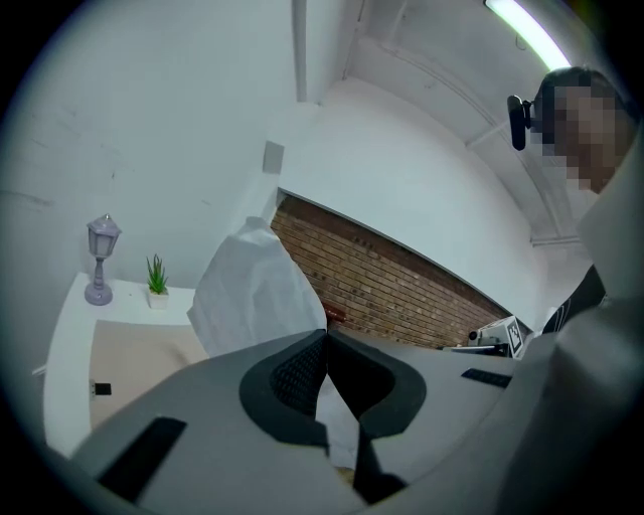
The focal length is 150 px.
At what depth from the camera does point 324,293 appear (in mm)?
1228

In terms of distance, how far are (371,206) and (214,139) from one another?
1061 mm

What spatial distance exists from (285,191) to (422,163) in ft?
4.154

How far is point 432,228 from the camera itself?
113.8 centimetres

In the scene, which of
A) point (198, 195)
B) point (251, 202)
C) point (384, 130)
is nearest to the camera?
point (198, 195)

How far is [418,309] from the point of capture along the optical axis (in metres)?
1.271

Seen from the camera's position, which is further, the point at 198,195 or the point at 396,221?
the point at 396,221

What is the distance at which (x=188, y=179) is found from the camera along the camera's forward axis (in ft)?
1.541

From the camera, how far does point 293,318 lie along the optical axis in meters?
0.112

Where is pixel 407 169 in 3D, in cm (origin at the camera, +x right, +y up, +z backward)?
(73.3, 75.8, -112.0)

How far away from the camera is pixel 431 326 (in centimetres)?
127.4

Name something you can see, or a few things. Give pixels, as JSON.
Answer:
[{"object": "paper", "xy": [252, 294]}]

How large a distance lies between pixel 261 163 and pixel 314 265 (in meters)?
0.872

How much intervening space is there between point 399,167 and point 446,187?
53.5cm

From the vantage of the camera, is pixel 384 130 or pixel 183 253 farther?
pixel 384 130

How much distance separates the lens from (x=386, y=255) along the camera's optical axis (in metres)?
1.262

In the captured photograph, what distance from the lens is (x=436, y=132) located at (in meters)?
1.153

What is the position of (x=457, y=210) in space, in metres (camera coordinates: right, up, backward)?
(1.304, 0.442, -1.156)
